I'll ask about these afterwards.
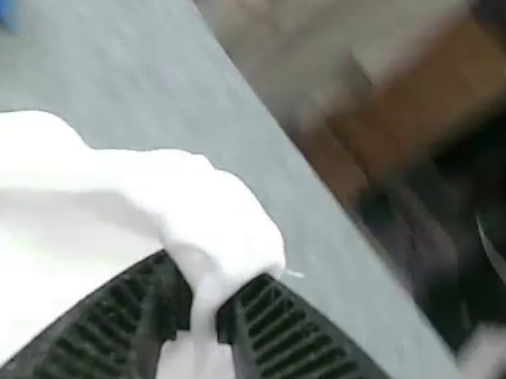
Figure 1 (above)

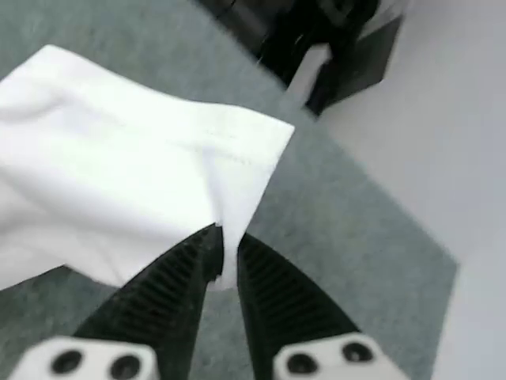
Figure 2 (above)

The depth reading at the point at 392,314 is forty-five centimetres.
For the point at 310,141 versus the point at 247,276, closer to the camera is the point at 247,276.
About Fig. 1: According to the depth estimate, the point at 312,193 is fifty-one centimetres from the camera.
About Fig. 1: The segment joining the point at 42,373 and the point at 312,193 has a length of forty-three centimetres.
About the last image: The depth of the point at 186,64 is thirty-seven centimetres.
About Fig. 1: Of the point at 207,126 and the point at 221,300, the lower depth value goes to the point at 221,300.
